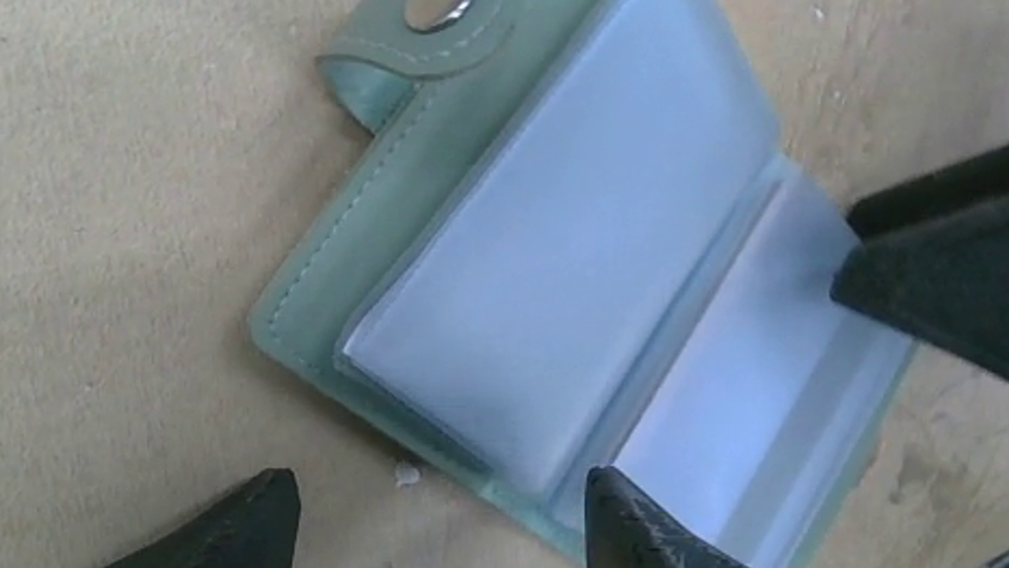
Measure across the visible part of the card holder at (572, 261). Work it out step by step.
Physical span ~ 10.1 cm
Edges: (453, 473), (738, 45)
Span in the image = sqrt((738 - 453)**2 + (473 - 45)**2) = 514 px
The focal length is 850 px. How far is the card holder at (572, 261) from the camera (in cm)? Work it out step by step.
Depth = focal length * physical span / span in the image = 850 * 10.1 / 514 = 16.7 cm
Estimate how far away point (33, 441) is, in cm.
13.1
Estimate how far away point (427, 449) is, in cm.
15.7
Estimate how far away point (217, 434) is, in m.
0.15
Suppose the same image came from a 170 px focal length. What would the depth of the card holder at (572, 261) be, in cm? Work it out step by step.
Depth = focal length * physical span / span in the image = 170 * 10.1 / 514 = 3.3 cm
